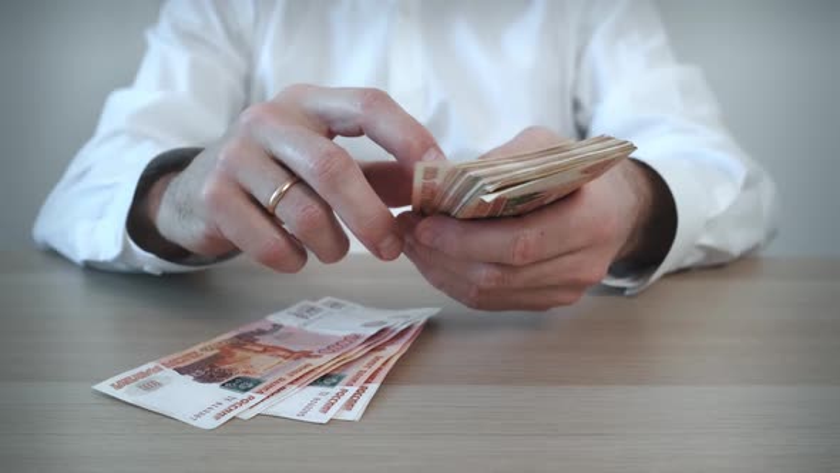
Report the depth value at the fanned banknote bundle seen at (278, 366). Answer in a sentence. The photo places the fanned banknote bundle seen at (278, 366) at a depth of 340 mm.
Which sits closer to the camera, the point at (343, 170) or the point at (676, 183), in this frame? Answer in a sentence. Of the point at (343, 170) and the point at (676, 183), the shallower in depth is the point at (343, 170).
How far from the point at (242, 205) is the fanned banknote bundle seen at (278, 366)? Answer in a sentence. Taking depth into account, the fanned banknote bundle seen at (278, 366) and the point at (242, 205) are 89 mm apart.
Please report the distance between the lens and the point at (242, 205). Answer in a sentence. From where the picture was taken, the point at (242, 205) is about 380 mm away.
The point at (251, 231) closer than 700 mm to the lens? yes
So how far is the point at (251, 231) from the point at (343, 170)? Answer in a sentence. The actual distance between the point at (251, 231) and the point at (343, 170) is close to 66 mm.
